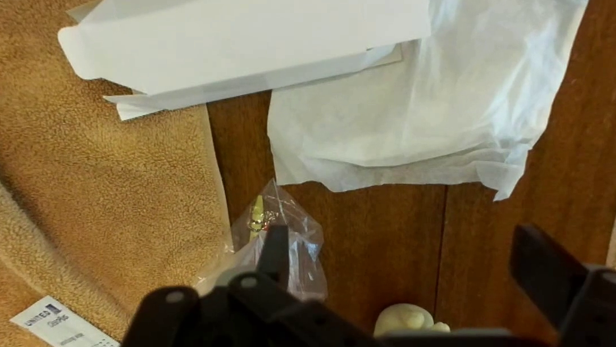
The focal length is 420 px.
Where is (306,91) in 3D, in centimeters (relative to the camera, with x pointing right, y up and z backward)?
(-0.1, 5.5, -28.3)

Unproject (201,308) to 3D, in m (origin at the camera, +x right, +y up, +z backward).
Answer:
(-0.028, -0.036, -0.112)

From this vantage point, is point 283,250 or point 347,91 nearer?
point 283,250

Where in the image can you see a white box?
[253, 33]

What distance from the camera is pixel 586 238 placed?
32.4 centimetres

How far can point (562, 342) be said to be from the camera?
81 millimetres

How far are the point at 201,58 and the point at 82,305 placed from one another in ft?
0.66

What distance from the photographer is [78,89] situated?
0.913 ft

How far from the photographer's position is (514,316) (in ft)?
1.15

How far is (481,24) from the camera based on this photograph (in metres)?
0.26

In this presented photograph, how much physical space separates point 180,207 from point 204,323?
0.686ft

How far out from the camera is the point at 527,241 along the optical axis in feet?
0.47

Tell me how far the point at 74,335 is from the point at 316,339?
0.30 meters

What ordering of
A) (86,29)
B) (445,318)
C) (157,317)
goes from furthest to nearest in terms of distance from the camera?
1. (445,318)
2. (86,29)
3. (157,317)

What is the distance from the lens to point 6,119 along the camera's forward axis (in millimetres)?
283

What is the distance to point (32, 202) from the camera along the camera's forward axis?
30.2 cm

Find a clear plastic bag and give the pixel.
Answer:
[308, 260]

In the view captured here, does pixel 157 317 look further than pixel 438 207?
No

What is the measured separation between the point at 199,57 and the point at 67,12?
0.327ft
